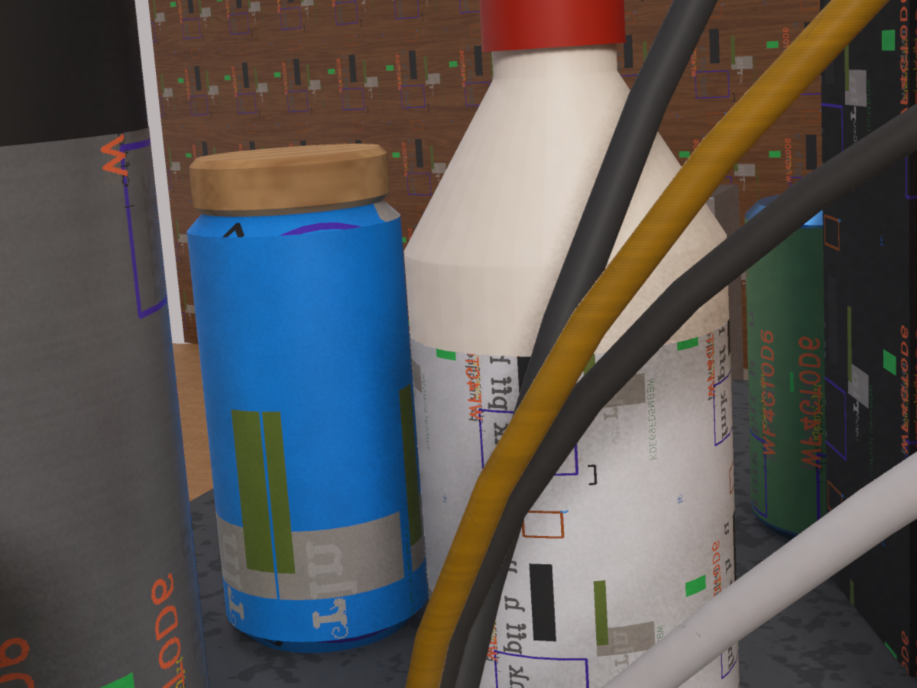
Please tell me whether the jar @ <308, 394> or the point at <639, 649> is farther from the camera. Return JSON.

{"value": "jar @ <308, 394>"}

In this picture, how far from the camera is the point at <789, 334>? Answer in meters. Round it. Return JSON.

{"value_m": 0.45}

Tell me the distance between the camera and the point at <92, 349>. Answer in meters. Round it. Return JSON.

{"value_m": 0.23}

I'd like the distance from the camera to the point at <333, 587>. Answer in meters. Round it. Return JSON.

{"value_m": 0.39}

What is the depth value of the point at <38, 241>? Answer in meters. Round it. Return JSON.

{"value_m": 0.22}

Report the point-to-point distance between the jar @ <308, 394> and the point at <789, 334>. Answer in meters. Round it. Return JSON.

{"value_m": 0.16}

Estimate, in the real 3D scene, the distance from the point at <224, 653> to the point at <639, 649>. Answer in meters. Round it. Return JSON.

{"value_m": 0.16}

